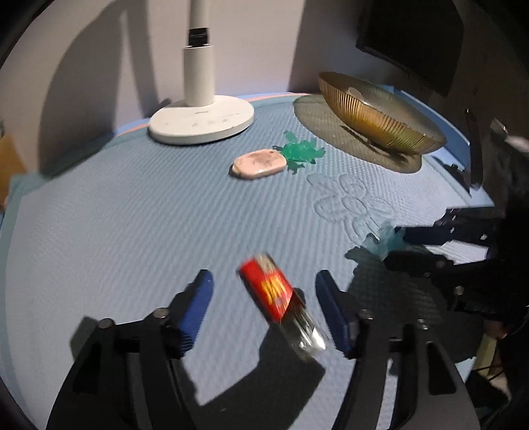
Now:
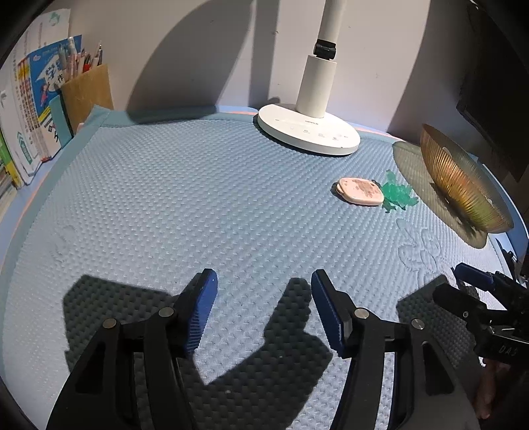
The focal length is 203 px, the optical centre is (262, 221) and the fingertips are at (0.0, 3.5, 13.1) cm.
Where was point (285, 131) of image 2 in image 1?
[175, 132]
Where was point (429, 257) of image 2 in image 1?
[354, 201]
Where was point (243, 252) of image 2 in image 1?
[161, 266]
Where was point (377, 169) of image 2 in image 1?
[277, 133]
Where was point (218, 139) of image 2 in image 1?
[120, 164]
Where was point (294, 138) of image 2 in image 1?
[184, 135]
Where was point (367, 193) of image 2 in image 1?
[265, 163]
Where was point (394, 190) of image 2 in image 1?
[296, 149]
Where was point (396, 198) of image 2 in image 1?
[299, 157]
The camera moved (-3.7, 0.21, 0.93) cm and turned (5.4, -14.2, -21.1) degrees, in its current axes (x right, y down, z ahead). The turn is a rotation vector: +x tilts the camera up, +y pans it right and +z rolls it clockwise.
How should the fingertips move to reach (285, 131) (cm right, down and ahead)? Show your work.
Match in image 1: (175, 132)
Lens distortion: too large to triangulate
Estimated depth ≈ 23.2 cm
Right of the camera ≈ 2.8 cm
Down from the camera ≈ -11.1 cm
Offset = (right, down, depth) - fingertips = (2.8, -11.1, 23.2) - (0.0, 3.5, 13.1) = (2.8, -14.6, 10.1) cm
Between the fingers? no
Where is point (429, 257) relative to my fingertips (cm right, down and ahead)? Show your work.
Match in image 1: (354, 201)
Lens distortion: too large to triangulate
Estimated depth ≈ 15.6 cm
Right of the camera ≈ 17.3 cm
Down from the camera ≈ 3.8 cm
Offset = (right, down, depth) - fingertips = (17.3, 3.8, 15.6) - (0.0, 3.5, 13.1) = (17.3, 0.3, 2.5) cm
Between the fingers? no
